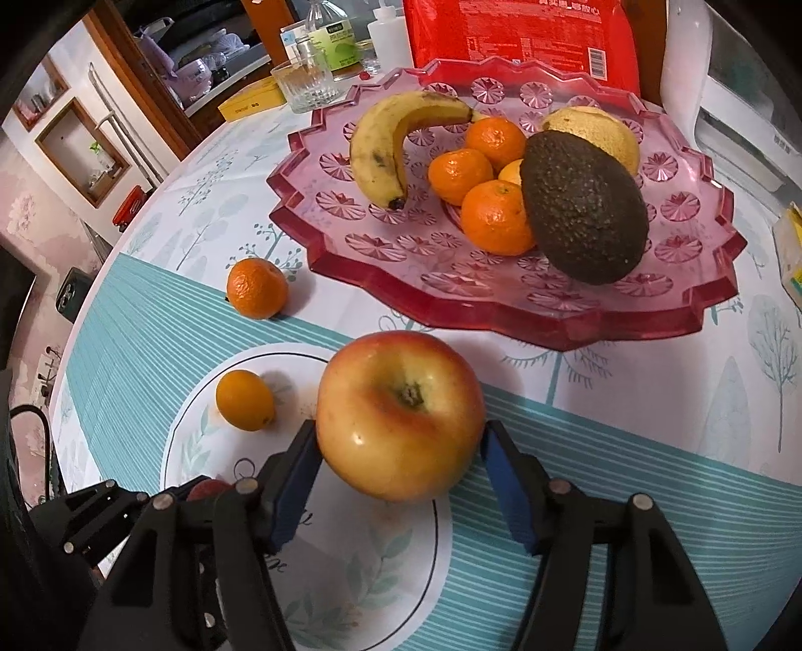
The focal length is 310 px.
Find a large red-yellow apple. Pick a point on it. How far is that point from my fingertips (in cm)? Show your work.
Where the fingertips would meet: pixel (404, 428), depth ≈ 12.9 cm
Large red-yellow apple: pixel (399, 398), depth ≈ 9.7 cm
Ahead = object depth − fingertip depth = 9.7 − 12.9 = -3.2 cm
Right of the fingertips ≈ -0.2 cm
Down from the fingertips ≈ -1.9 cm
Distance = √(ahead² + right² + down²) = √((-3.2)² + (-0.2)² + (-1.9)²) = 3.7 cm
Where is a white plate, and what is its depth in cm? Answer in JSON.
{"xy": [360, 575], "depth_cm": 11.9}
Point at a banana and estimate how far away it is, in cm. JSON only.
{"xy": [377, 141], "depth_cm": 15.0}
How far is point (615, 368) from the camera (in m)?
0.132
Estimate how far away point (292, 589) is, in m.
0.119
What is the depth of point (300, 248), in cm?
20.8
